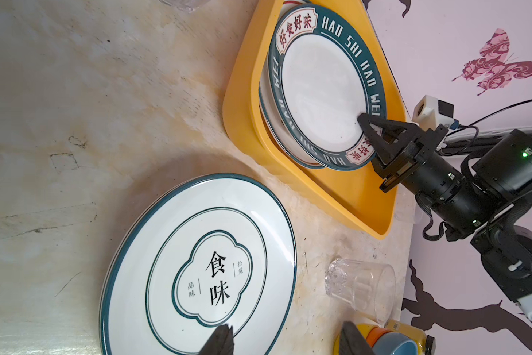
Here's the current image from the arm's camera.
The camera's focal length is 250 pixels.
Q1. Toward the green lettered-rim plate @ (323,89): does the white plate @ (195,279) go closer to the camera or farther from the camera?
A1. farther

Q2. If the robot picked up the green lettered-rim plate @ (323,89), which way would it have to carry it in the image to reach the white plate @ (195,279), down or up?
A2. down

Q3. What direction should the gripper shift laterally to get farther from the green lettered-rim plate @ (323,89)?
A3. left

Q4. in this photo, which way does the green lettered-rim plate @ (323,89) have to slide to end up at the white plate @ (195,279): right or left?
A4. left

